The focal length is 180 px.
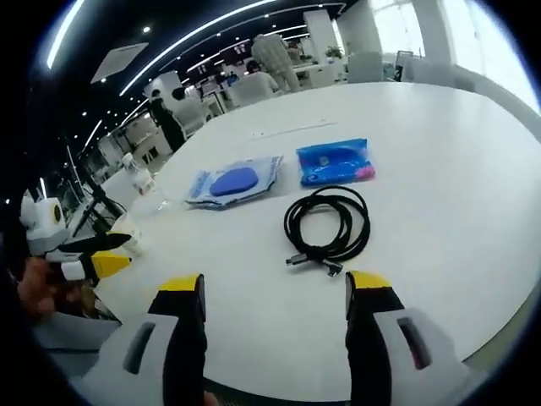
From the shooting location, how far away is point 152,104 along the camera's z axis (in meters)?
2.451

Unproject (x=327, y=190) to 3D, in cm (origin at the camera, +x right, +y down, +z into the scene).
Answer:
(8.5, -1.4, 27.5)

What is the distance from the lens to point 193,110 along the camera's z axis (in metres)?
2.507

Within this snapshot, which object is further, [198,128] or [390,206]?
[198,128]

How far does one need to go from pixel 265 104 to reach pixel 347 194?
81.4cm

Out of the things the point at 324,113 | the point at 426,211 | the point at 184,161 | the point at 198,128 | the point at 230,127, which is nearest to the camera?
the point at 426,211

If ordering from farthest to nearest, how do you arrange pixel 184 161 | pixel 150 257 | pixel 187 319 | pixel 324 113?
1. pixel 184 161
2. pixel 324 113
3. pixel 150 257
4. pixel 187 319

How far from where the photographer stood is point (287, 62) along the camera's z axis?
201.9cm

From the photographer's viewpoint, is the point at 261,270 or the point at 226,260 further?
the point at 226,260

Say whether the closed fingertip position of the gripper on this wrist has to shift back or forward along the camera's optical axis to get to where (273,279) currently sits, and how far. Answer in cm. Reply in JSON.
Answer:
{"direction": "forward", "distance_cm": 7.0}

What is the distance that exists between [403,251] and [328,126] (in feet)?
1.282

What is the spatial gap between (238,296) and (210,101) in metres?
3.844

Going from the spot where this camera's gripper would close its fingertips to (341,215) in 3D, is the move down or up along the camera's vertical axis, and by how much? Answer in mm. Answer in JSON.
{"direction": "up", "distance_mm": 36}

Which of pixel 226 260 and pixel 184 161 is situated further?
pixel 184 161

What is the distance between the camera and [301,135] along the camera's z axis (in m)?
0.448

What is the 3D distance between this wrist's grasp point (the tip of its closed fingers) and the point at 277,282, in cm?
7.8

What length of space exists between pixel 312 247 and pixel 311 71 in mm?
3064

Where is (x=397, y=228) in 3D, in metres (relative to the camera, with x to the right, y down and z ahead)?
(0.158, 0.037, 0.186)

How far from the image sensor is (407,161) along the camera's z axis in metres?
0.260

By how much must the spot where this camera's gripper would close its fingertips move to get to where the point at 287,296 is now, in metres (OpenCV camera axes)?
(0.004, 0.052, 0.049)

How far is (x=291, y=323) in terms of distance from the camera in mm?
153

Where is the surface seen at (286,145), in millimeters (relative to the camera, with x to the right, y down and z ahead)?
(33, -134, 431)

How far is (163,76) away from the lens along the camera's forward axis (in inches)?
141.89

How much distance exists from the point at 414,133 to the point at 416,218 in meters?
0.277

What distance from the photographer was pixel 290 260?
0.626 feet

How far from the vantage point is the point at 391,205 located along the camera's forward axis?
213 mm

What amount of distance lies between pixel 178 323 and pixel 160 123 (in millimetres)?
3801
